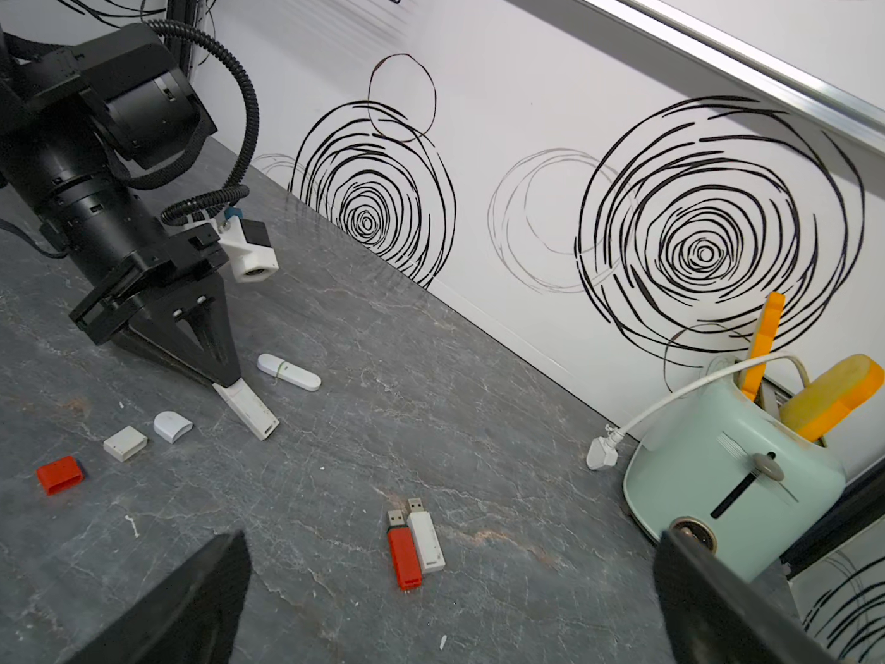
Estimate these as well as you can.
Euclidean distance, fingertips → the red cap in mm? Leave out the unit.

286

Vertical misalignment, gripper frame, to the red drive near <406, 556>: how much and which way in mm? Leave out the unit. Positive means up.

-198

Are my fingertips within 370 mm of the slim white usb drive near <246, 408>? Answer yes or no.

yes

side-to-side offset of the red drive near <406, 556> from fingertips
(Unit: mm) Leave out the unit. Count right as positive.

-36

How much more forward travel do the fingers need to be level with the red drive near <406, 556> in mm? Leave out the unit.

137

